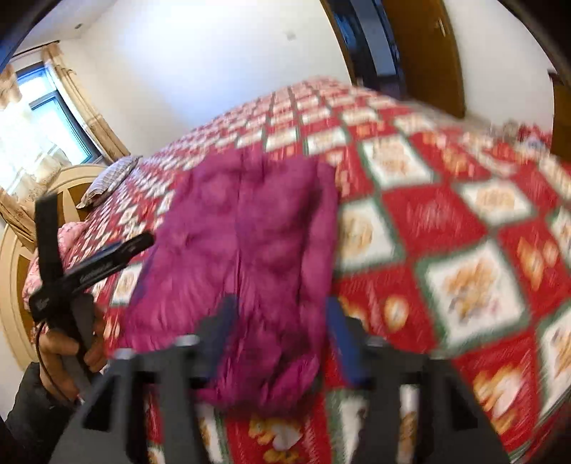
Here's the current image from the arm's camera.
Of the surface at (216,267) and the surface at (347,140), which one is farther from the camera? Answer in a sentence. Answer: The surface at (347,140) is farther.
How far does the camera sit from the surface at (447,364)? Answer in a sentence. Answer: It's 5.5 cm away.
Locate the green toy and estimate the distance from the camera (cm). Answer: There isn't a green toy in this view.
